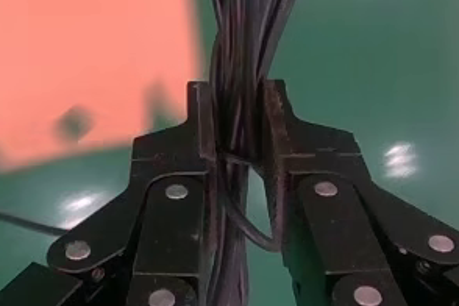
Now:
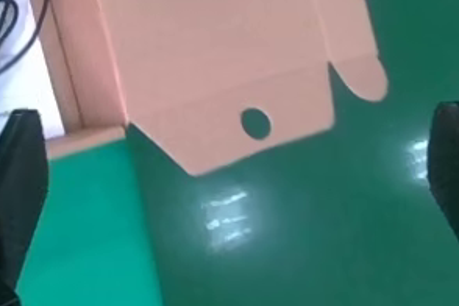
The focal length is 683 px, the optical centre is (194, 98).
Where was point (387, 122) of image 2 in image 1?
hidden
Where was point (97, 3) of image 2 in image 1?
out of view
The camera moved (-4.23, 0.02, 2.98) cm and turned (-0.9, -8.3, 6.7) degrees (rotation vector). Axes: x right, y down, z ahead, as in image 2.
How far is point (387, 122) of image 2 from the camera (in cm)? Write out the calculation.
In image 1: hidden, so can't triangulate
Depth by eye ≈ 56.6 cm
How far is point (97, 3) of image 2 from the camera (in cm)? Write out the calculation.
In image 1: out of view, so can't triangulate
Depth by eye ≈ 42.0 cm
